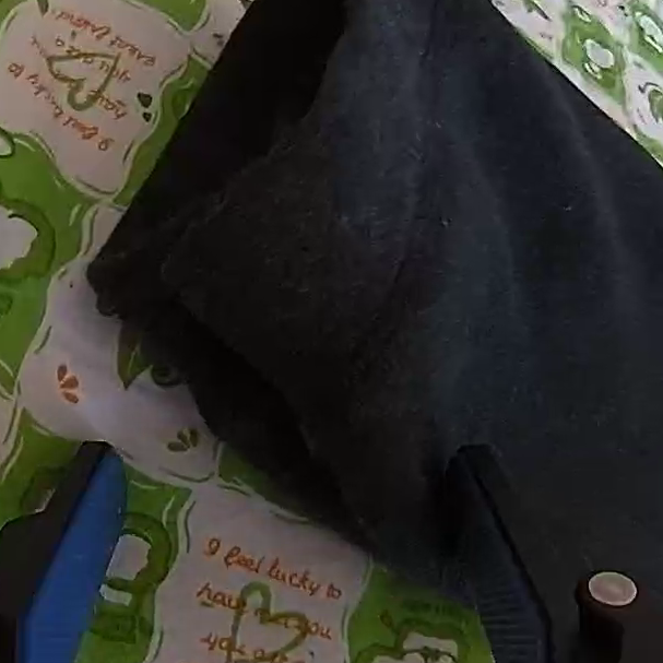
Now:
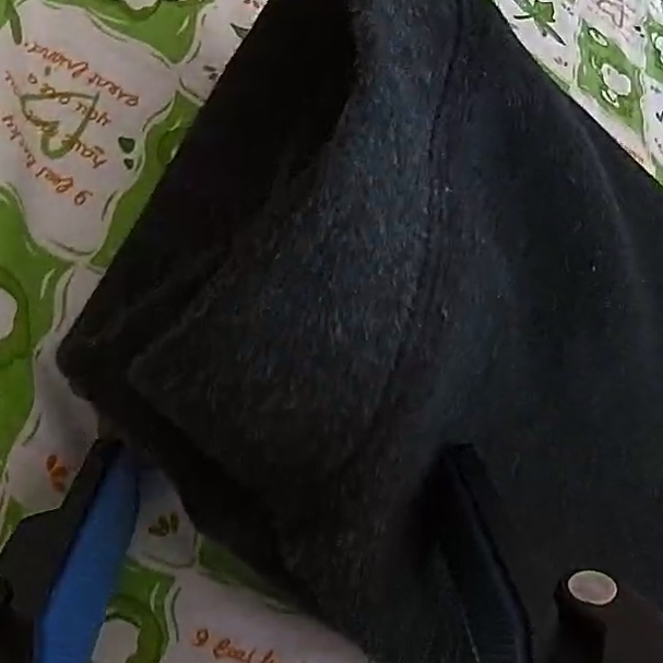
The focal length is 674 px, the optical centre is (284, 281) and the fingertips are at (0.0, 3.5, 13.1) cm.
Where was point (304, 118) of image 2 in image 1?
[301, 77]
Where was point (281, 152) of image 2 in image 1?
[280, 104]
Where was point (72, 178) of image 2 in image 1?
[96, 127]
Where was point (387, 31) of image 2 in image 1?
out of view
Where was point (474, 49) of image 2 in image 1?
[453, 9]
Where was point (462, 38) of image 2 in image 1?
out of view
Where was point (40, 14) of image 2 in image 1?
out of view
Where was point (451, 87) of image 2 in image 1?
[434, 40]
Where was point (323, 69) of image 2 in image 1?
[318, 34]
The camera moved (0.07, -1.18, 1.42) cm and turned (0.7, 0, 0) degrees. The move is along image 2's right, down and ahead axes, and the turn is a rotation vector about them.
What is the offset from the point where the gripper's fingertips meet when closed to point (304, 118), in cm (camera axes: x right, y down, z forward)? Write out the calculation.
Same point in image 1: (301, 77)
Lens distortion: too large to triangulate
Depth by eye ≈ 11.8 cm
Right of the camera = (x − centre x) × depth ÷ focal length = (304 − 284) × 11.8 ÷ 674 = 0.4 cm
Down from the camera = (y − centre y) × depth ÷ focal length = (118 − 281) × 11.8 ÷ 674 = -2.9 cm
From the fingertips = (right, down, depth) − fingertips = (0.4, -2.9, 11.8) − (0.0, 3.5, 13.1) = (0.4, -6.4, -1.3) cm
If I closed now, would that point be between the fingertips? no
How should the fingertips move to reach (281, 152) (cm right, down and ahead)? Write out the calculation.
Same point in image 1: (280, 104)
Lens distortion: too large to triangulate
Depth by eye ≈ 11.8 cm
Right of the camera = (x − centre x) × depth ÷ focal length = (281 − 284) × 11.8 ÷ 674 = -0.1 cm
Down from the camera = (y − centre y) × depth ÷ focal length = (152 − 281) × 11.8 ÷ 674 = -2.3 cm
From the fingertips = (right, down, depth) − fingertips = (-0.1, -2.3, 11.8) − (0.0, 3.5, 13.1) = (-0.1, -5.8, -1.3) cm
If I closed now, would that point be between the fingertips? no
